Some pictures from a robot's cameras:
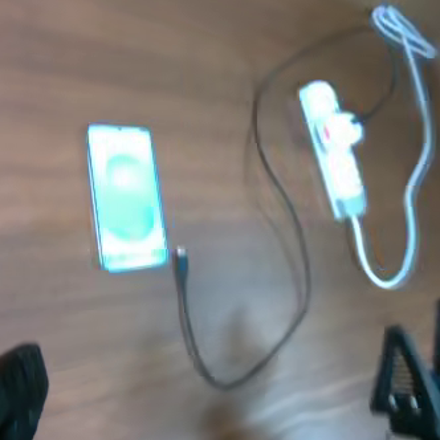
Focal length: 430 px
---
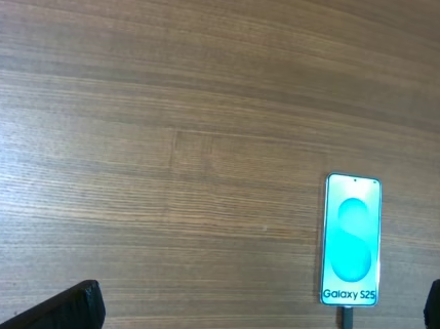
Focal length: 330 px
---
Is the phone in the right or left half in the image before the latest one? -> Left.
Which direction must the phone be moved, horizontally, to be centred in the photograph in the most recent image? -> Left.
